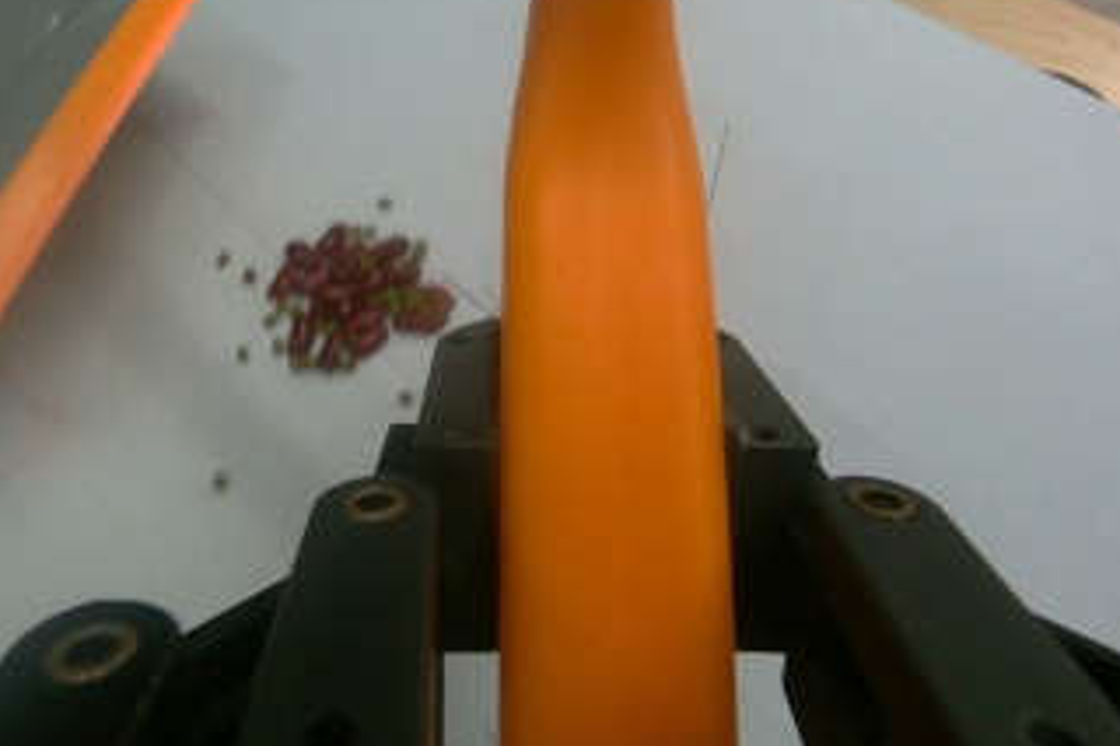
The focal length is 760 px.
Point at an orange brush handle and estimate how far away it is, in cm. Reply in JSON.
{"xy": [614, 534], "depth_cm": 7.2}
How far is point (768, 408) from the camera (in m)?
0.083
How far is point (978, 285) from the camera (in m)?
0.265
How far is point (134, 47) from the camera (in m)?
0.255
